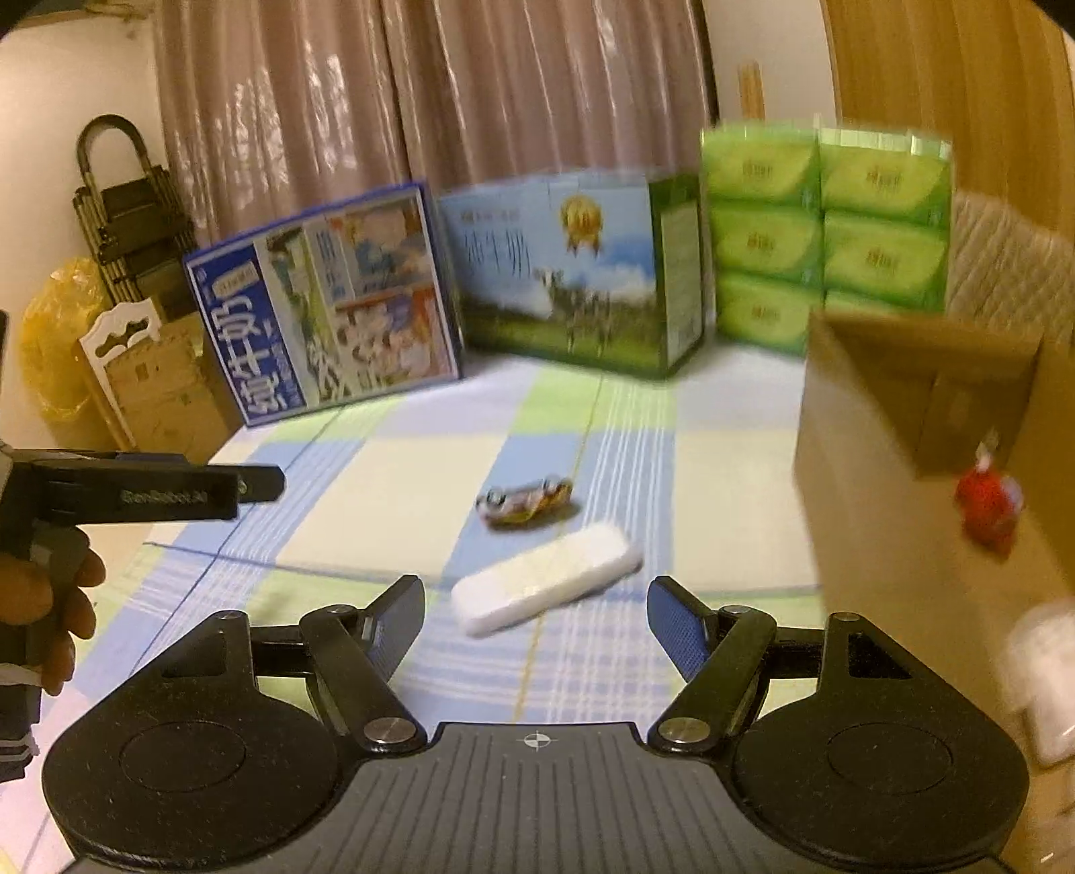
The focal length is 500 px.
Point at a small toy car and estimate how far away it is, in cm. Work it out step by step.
Position in the image: (502, 508)
Edges: (478, 512), (570, 494)
Apparent span = √((570 − 478)² + (512 − 494)²) = 94 px
True span ≈ 6.3 cm
Distance = focal length × true span / apparent span = 500 × 6.3 / 94 = 33.5 cm
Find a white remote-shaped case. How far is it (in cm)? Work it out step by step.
Position in the image: (550, 575)
Edges: (455, 614), (629, 542)
Apparent span = √((629 − 455)² + (614 − 542)²) = 188 px
True span ≈ 11.0 cm
Distance = focal length × true span / apparent span = 500 × 11.0 / 188 = 29.3 cm
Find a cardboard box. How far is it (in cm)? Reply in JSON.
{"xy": [901, 399], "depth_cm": 27.8}
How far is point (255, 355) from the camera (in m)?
0.491
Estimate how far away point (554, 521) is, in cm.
34.5
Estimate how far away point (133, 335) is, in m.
1.104
